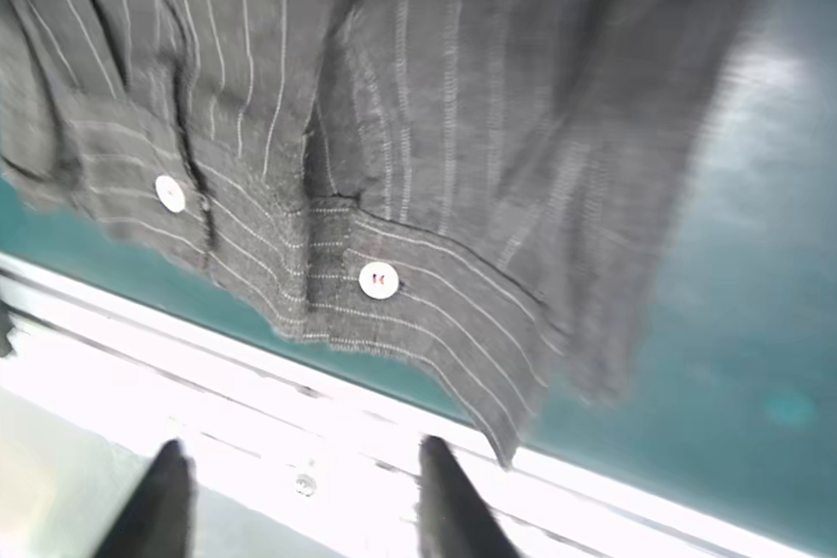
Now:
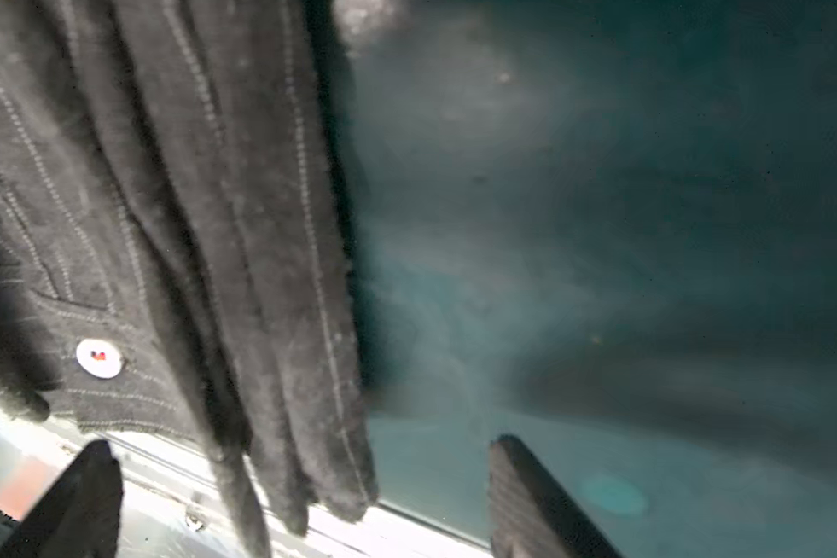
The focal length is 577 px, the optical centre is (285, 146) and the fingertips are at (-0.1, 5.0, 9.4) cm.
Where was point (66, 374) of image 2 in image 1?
[339, 295]
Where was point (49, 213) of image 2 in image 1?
[432, 148]
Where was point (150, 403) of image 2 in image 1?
[401, 326]
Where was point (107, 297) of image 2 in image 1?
[442, 220]
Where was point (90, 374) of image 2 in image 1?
[365, 295]
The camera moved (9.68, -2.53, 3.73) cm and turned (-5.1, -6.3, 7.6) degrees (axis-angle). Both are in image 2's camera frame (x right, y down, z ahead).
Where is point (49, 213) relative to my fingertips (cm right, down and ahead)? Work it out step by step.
In image 1: (432, 148)
Lens distortion: small
Corrected for the turn = (432, 148) rotated by (5.1, 6.3, -7.6) degrees = (498, 71)
Parallax in x = 498 - 49 = 449 px
Pixels from centre = 498 - 285 = 213 px
Depth = (focal length * move right - pixels from centre * move ahead) / parallax = (577 * 9.68 - 213 * 3.73) / 449 = (5585.36 - 794.49) / 449 = 4790.87 / 449 = 10.7 cm
Right of the camera = (x - centre x) * depth / focal length = (49 - 285) * 10.7 / 577 = -4.4 cm
Down from the camera = (y - centre y) * depth / focal length = (213 - 146) * 10.7 / 577 = 1.2 cm
Offset = (right, down, depth) - fingertips = (-4.4, 1.2, 10.7) - (-0.1, 5.0, 9.4) = (-4.3, -3.8, 1.3) cm
Between the fingers? no
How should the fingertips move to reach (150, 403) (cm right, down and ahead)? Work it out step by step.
In image 1: (401, 326)
Lens distortion: small
Corrected for the turn = (401, 326) rotated by (5.1, 6.3, -7.6) degrees = (485, 255)
Parallax in x = 485 - 150 = 335 px
Pixels from centre = 485 - 285 = 200 px
Depth = (focal length * move right - pixels from centre * move ahead) / parallax = (577 * 9.68 - 200 * 3.73) / 335 = (5585.36 - 746) / 335 = 4839.36 / 335 = 14.4 cm
Right of the camera ≈ -3.4 cm
Down from the camera ≈ 6.0 cm
Offset = (right, down, depth) - fingertips = (-3.4, 6.0, 14.4) - (-0.1, 5.0, 9.4) = (-3.3, 1.0, 5.0) cm
Between the fingers? no
